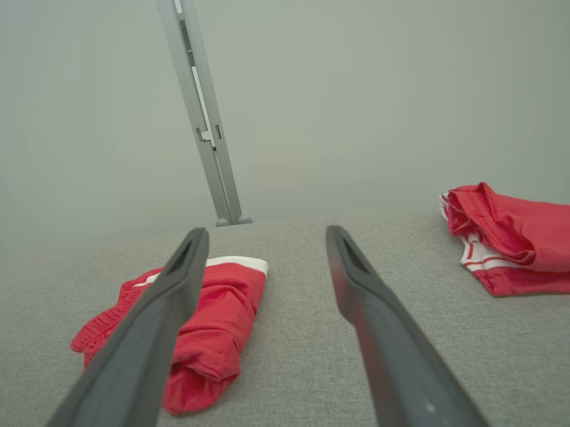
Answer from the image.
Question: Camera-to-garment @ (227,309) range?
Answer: 244 millimeters

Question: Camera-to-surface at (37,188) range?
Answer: 804 millimeters

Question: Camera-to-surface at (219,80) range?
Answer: 687 millimeters

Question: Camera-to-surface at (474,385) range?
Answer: 213 millimeters

